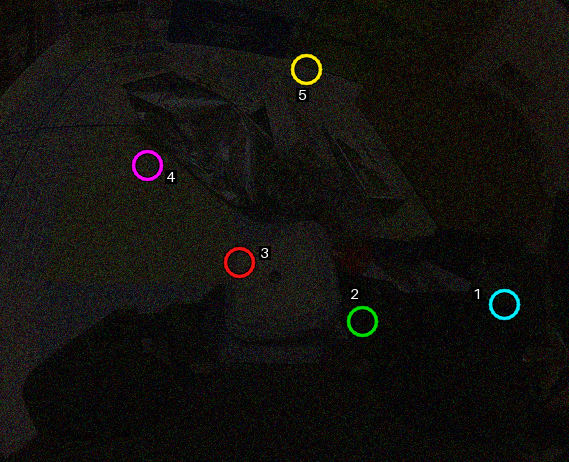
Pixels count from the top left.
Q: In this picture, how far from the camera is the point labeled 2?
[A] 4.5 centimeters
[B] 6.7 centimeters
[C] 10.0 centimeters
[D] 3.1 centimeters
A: C
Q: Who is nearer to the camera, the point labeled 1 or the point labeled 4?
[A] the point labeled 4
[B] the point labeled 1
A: B
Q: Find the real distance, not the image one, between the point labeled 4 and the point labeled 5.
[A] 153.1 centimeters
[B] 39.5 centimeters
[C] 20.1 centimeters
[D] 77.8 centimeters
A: B
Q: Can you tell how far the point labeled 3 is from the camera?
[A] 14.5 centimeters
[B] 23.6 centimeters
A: A
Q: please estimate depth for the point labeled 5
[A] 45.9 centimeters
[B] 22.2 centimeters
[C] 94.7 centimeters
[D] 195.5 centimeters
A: A
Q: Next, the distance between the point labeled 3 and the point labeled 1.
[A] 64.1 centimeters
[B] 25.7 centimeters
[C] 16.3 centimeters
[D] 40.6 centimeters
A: C
